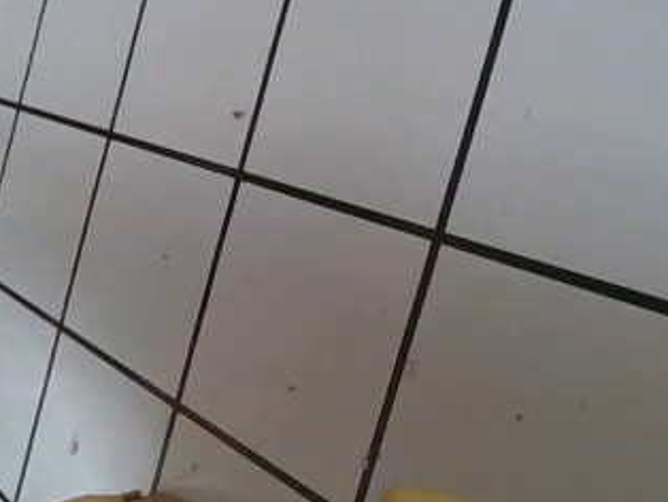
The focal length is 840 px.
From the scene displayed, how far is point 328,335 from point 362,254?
32 millimetres

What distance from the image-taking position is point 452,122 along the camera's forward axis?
0.915ft

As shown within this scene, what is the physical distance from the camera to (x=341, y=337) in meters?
0.30

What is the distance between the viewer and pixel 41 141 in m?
0.45

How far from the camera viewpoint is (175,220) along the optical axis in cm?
36.5

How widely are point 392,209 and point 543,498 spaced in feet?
0.34

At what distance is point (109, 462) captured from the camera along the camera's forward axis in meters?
0.38

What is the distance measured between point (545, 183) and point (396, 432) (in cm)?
9.2

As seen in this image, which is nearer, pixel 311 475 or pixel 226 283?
pixel 311 475

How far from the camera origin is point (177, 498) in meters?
0.34

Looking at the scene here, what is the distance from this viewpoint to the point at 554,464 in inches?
9.64

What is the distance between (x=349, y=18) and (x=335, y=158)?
0.174 feet

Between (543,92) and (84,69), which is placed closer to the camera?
(543,92)

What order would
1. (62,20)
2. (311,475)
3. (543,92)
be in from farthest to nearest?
(62,20)
(311,475)
(543,92)

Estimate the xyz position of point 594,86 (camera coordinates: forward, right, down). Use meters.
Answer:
(0.250, 0.074, -0.047)

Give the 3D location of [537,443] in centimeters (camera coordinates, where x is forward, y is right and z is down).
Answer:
(24.9, 5.7, 5.5)

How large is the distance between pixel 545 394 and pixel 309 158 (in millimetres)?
124

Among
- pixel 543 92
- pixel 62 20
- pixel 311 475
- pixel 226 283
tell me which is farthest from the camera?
pixel 62 20

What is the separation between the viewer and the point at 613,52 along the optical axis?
0.811 feet

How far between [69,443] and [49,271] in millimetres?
90

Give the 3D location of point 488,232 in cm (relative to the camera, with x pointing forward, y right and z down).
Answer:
(26.7, 4.7, -0.6)

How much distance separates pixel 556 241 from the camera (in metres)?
0.25

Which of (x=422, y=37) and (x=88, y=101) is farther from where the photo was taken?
(x=88, y=101)
